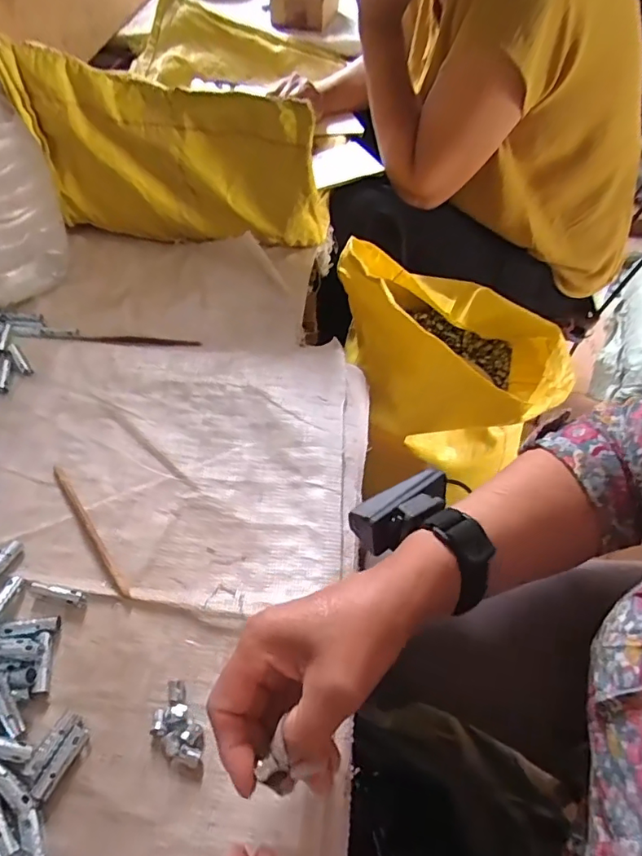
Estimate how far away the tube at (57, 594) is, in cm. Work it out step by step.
Opposite edges: (28, 586), (86, 600)
Actual size ≈ 4.4 cm
Size in the image = √((86 - 28)² + (600 - 586)²) = 60 px
Focal length ≈ 510 px
Depth = focal length × actual size / size in the image = 510 × 4.4 / 60 = 37.4 cm
